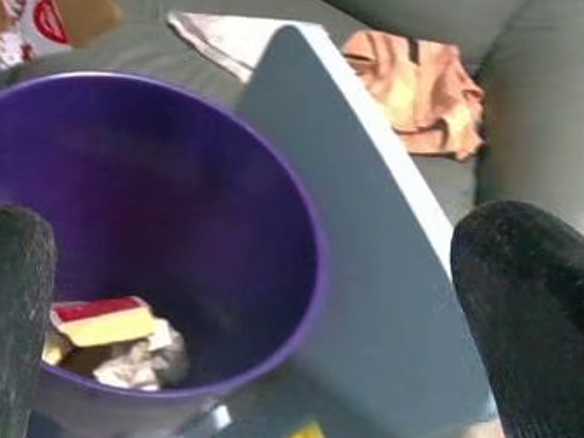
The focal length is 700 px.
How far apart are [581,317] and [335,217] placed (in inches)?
20.25

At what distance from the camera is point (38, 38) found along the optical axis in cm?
42.6

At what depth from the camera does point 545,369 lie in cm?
8.2

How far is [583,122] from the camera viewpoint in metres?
0.912

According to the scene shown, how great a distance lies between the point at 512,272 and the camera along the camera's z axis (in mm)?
87

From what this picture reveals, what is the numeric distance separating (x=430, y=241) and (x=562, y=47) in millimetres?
646

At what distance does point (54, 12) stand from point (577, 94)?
0.741m

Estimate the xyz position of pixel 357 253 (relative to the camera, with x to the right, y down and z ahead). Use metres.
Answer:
(0.050, 0.027, 0.565)

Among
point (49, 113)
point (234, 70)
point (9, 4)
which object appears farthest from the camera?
point (234, 70)

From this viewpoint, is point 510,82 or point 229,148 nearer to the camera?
point 229,148

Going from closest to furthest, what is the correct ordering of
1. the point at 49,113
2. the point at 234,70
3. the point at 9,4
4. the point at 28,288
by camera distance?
the point at 28,288
the point at 9,4
the point at 49,113
the point at 234,70

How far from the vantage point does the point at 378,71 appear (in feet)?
3.219

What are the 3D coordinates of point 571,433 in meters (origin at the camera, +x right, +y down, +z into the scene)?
(0.029, 0.022, 0.078)

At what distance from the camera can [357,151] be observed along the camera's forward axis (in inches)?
22.40

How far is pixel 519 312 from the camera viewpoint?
0.086 metres

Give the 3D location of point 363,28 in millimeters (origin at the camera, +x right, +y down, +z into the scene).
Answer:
(108, -299, 1099)

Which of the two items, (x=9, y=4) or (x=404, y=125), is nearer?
(x=9, y=4)

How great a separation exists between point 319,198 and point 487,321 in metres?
0.506

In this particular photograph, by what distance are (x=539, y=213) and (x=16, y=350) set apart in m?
0.067

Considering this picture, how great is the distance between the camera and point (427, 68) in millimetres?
1027

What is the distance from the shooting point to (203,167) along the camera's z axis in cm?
61.4

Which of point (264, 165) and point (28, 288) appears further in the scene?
point (264, 165)
